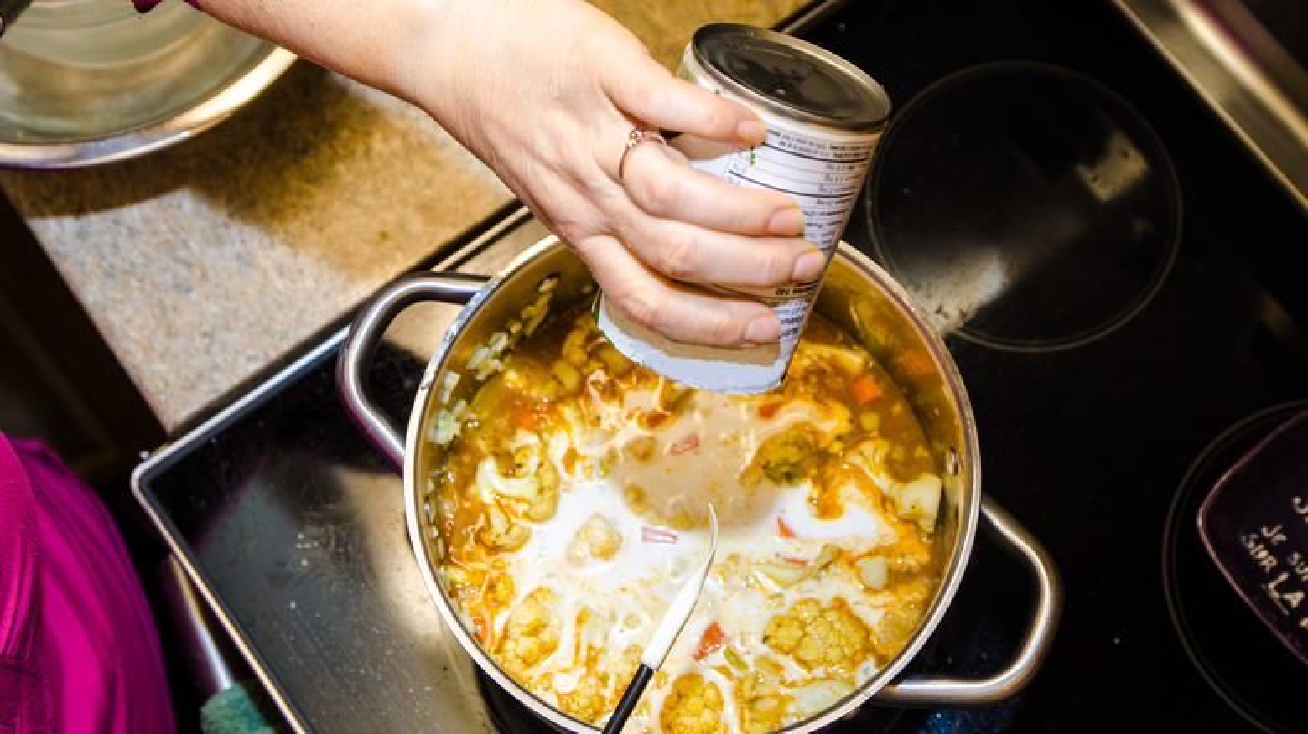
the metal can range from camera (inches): 16.4
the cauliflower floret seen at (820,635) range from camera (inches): 22.3
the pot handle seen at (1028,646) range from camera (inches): 19.7
